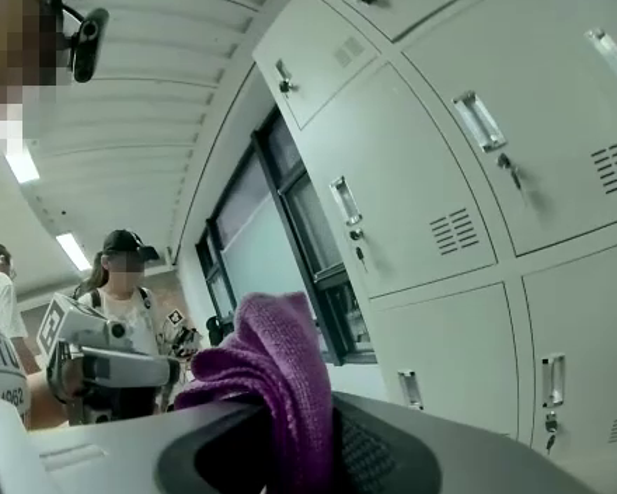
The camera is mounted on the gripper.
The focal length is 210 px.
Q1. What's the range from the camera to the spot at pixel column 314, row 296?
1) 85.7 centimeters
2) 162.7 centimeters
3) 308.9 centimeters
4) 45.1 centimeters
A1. 2

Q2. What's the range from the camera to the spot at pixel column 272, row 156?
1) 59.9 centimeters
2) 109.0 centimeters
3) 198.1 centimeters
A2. 3

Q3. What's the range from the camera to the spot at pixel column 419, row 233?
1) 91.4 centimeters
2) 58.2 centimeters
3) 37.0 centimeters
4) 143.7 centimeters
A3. 3

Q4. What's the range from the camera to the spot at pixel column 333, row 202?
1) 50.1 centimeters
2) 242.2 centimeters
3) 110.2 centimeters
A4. 1

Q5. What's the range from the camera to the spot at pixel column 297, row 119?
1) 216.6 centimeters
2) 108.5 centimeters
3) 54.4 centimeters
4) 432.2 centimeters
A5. 3

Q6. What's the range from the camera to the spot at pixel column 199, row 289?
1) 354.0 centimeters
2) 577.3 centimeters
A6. 1

